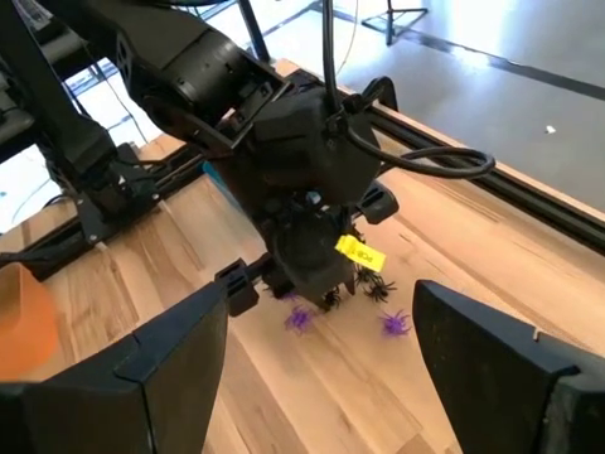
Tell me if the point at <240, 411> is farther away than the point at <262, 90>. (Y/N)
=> Y
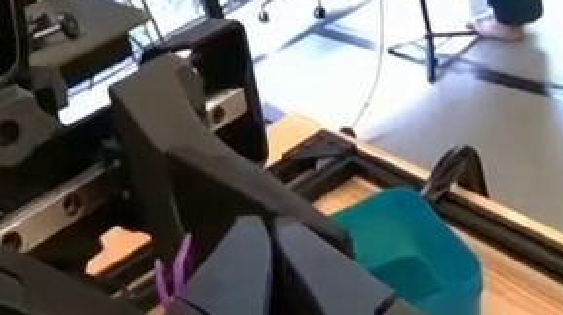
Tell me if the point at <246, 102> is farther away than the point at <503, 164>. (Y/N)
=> N
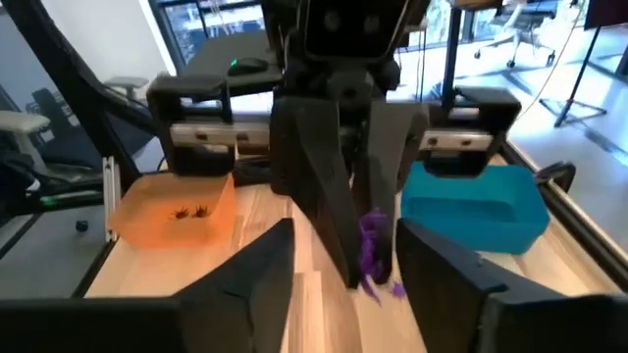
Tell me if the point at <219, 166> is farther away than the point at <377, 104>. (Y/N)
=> Y
